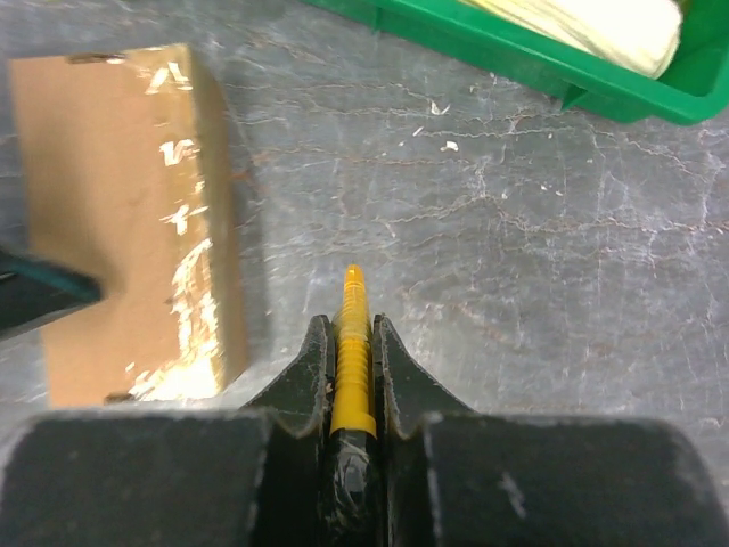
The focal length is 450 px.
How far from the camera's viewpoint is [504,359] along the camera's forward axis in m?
0.286

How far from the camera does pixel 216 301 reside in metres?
0.232

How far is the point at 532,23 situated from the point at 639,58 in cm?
6.0

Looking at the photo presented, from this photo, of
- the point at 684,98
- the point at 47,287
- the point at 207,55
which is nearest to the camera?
the point at 47,287

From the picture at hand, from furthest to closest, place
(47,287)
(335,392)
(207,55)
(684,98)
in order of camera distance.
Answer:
(207,55)
(684,98)
(47,287)
(335,392)

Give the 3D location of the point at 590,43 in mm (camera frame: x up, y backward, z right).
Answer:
(119, -227, 118)

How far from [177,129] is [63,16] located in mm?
132

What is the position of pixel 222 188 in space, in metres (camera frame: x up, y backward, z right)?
(0.049, -0.257, -0.081)

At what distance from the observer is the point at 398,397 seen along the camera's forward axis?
85 millimetres

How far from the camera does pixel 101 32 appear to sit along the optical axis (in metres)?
0.273

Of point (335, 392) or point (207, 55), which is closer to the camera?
point (335, 392)

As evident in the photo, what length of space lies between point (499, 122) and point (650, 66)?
8.2 cm

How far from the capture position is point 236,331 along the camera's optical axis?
10.17 inches

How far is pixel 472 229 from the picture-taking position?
0.282 metres

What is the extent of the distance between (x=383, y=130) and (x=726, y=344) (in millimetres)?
264

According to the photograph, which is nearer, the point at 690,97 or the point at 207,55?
the point at 690,97

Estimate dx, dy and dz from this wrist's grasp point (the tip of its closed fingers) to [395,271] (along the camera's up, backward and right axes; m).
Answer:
(0.020, -0.133, 0.023)

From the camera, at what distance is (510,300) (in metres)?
0.285

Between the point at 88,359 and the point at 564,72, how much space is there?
28.5 cm

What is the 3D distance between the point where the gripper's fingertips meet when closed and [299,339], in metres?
0.141

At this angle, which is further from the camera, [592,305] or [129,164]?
[592,305]

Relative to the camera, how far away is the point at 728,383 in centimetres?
29.0

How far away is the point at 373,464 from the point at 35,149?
24.4cm

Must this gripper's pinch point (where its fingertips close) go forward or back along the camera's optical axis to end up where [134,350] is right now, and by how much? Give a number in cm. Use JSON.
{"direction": "forward", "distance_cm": 8.2}

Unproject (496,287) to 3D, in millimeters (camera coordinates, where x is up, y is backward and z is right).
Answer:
(-9, -284, 85)

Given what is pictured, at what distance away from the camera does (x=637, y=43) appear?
0.226 meters

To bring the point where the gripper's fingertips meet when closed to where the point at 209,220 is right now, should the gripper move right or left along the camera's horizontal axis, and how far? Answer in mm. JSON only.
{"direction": "left", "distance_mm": 77}
